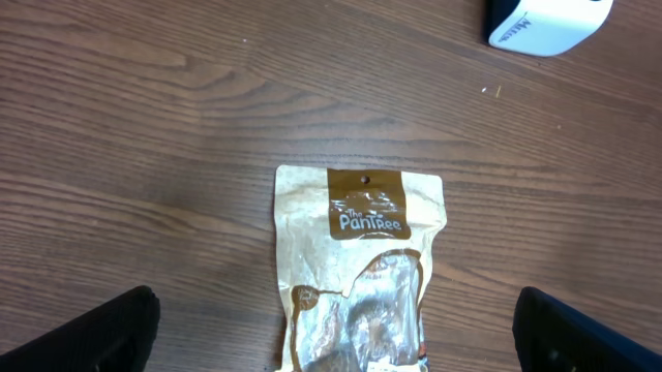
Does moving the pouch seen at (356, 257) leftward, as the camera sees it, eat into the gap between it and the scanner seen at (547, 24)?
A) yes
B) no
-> B)
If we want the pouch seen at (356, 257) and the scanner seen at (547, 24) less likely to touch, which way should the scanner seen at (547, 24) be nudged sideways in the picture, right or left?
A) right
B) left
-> A)
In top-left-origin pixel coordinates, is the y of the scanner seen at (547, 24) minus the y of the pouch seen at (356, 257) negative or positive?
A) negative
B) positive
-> A)
